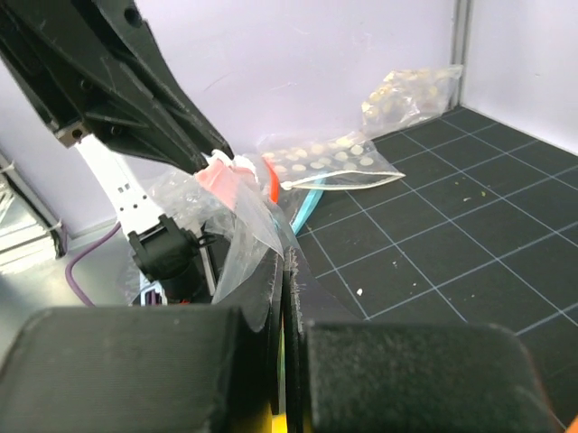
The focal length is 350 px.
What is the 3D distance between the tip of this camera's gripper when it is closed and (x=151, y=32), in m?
0.132

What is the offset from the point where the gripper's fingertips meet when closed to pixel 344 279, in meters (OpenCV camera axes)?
(0.087, 0.080, 0.401)

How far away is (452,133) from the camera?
2.629 ft

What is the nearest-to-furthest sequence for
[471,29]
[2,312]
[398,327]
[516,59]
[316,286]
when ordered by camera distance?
[398,327]
[316,286]
[2,312]
[516,59]
[471,29]

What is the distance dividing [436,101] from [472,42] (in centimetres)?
16.1

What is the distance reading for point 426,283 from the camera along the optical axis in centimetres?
51.3

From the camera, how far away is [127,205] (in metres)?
0.485

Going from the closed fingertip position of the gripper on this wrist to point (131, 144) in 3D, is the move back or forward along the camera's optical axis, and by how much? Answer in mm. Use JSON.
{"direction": "forward", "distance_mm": 57}

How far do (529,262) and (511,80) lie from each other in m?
0.463

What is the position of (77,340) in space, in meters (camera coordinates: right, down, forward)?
(-0.019, 0.011, 0.032)

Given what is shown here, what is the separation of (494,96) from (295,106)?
0.465 metres

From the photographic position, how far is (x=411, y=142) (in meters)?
0.811

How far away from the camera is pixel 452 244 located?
557 millimetres

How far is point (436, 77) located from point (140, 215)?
0.682 metres

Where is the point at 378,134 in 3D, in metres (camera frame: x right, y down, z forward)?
(0.214, -0.197, 0.855)

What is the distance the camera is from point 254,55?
718 mm

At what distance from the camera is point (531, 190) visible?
0.611m

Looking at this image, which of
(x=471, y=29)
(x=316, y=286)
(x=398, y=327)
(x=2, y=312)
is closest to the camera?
(x=398, y=327)

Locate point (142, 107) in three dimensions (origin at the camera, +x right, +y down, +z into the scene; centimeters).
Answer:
(-7.2, -5.2, 17.0)

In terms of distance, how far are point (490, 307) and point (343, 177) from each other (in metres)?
0.373

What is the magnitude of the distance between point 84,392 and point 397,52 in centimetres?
91.6

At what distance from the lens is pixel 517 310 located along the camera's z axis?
453 millimetres

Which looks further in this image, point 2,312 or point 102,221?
point 102,221

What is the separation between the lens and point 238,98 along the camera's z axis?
757 mm

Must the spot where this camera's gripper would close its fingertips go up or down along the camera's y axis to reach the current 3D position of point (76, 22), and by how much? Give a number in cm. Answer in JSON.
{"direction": "up", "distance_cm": 10.5}

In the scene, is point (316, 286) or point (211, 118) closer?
point (316, 286)
